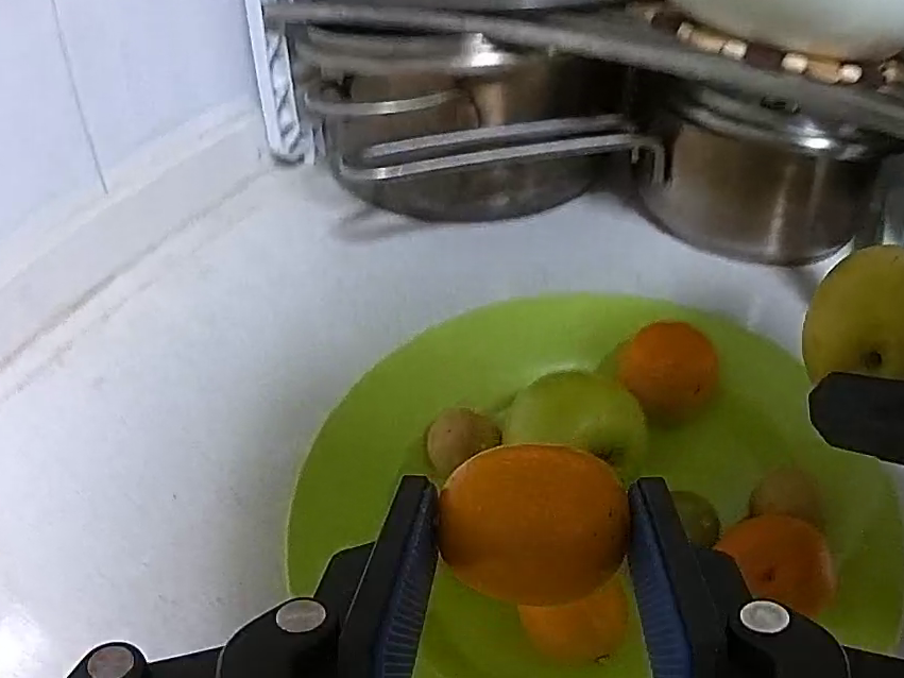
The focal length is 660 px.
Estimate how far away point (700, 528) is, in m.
0.20
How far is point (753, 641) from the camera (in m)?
0.07
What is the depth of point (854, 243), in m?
0.37
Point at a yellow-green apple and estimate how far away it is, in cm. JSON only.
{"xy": [890, 315], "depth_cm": 14.4}
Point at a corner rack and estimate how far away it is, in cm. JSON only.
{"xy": [603, 6], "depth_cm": 29.5}
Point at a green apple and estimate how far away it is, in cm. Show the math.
Pixel: (577, 416)
Opposite edges: (513, 398), (647, 436)
Size in pixels = √((647 - 513)² + (436 - 398)²) = 139 px
True size ≈ 4.7 cm
Depth = focal length · true size / size in pixels = 660 · 4.7 / 139 = 22.3 cm
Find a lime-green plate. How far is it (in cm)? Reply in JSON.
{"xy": [370, 458], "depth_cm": 23.7}
